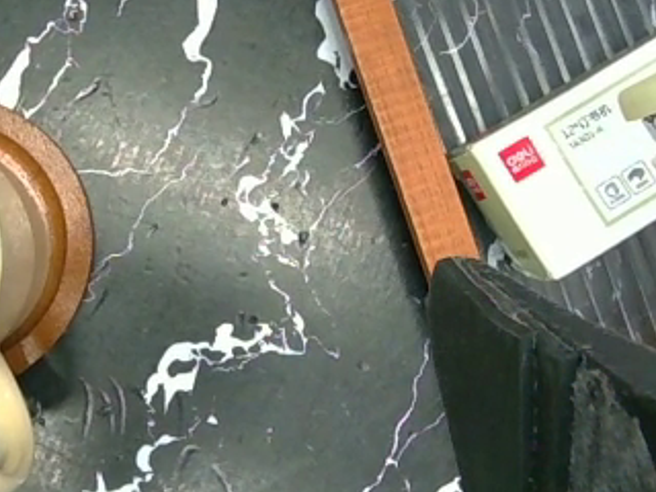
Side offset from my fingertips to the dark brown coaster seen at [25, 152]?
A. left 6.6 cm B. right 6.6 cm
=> A
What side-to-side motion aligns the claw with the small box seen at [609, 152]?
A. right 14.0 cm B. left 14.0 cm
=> A
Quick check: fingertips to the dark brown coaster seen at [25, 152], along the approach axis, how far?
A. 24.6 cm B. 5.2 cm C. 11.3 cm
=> C
